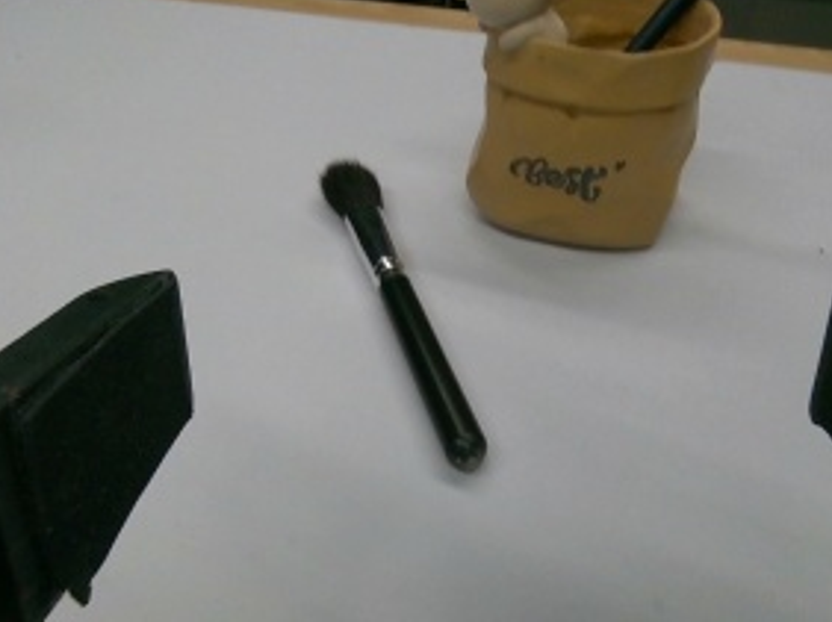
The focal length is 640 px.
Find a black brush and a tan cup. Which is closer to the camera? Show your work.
Black brush: pixel (349, 184), depth ≈ 25.9 cm
Tan cup: pixel (582, 145), depth ≈ 21.1 cm
Compare the depths: 21.1 < 25.9
Closer to the camera: tan cup
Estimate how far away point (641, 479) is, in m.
0.168
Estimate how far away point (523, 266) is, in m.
0.238
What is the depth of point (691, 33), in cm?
22.3
